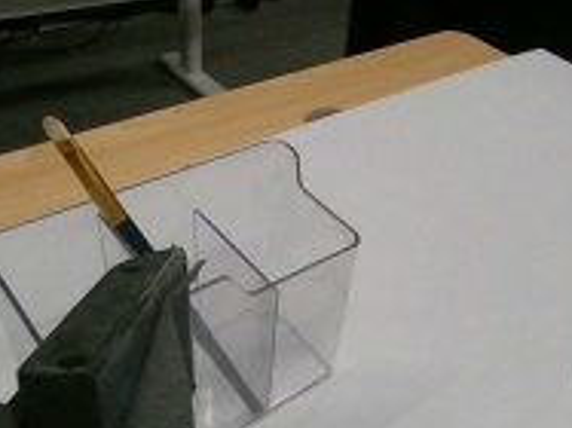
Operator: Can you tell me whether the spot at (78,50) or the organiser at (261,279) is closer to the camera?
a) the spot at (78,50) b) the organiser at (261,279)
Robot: b)
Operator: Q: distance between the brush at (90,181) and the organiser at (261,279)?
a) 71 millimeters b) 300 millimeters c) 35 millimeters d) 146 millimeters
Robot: a)
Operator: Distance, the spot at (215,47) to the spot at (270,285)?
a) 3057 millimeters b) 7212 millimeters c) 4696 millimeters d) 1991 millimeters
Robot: d)
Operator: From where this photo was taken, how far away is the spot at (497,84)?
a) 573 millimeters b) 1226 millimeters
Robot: a)
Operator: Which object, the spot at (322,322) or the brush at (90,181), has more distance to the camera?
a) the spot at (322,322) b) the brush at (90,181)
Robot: a)
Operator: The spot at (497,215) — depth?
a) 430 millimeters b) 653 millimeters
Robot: a)
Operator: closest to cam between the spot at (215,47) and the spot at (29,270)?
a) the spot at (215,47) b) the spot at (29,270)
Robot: b)
